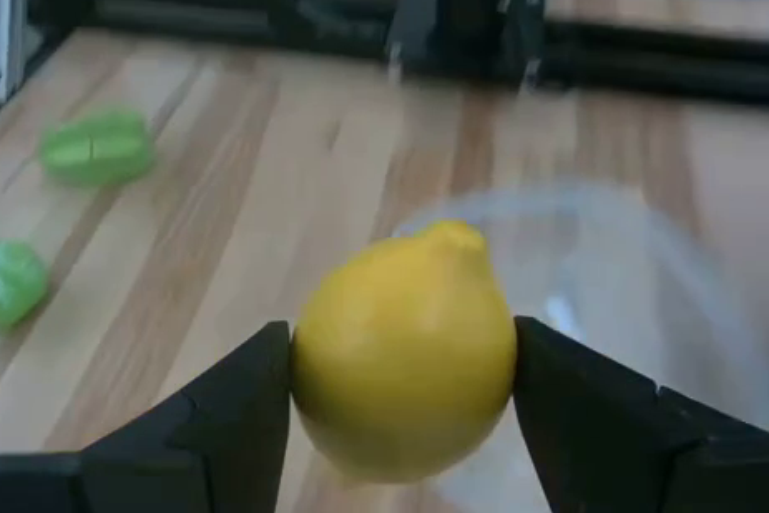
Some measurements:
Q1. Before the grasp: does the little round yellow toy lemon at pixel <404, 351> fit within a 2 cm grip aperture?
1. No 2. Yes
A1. 1

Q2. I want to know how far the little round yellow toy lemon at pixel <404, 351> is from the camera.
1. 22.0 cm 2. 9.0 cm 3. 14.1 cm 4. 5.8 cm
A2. 2

